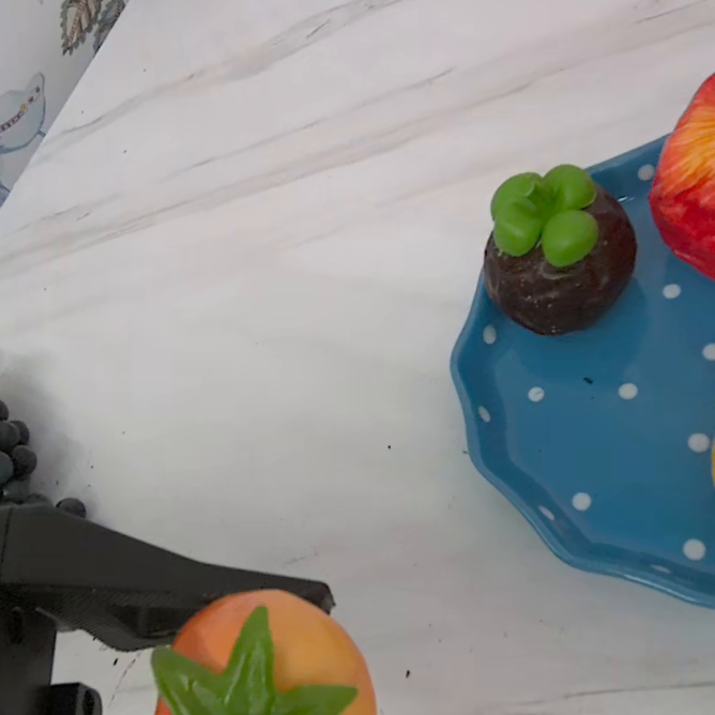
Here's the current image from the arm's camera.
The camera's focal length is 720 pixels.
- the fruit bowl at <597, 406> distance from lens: 307 mm.
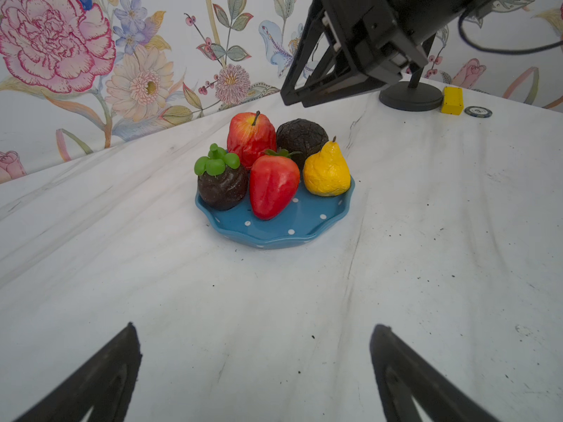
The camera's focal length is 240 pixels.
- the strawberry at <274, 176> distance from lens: 252 mm.
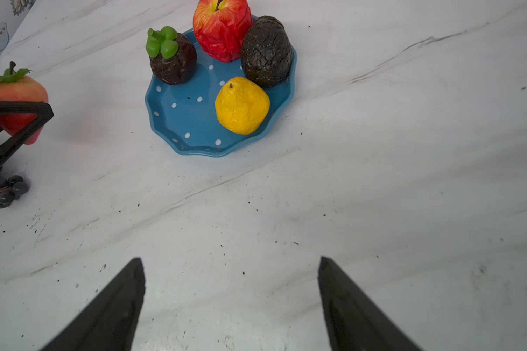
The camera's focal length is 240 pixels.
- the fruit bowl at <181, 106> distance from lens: 314 mm.
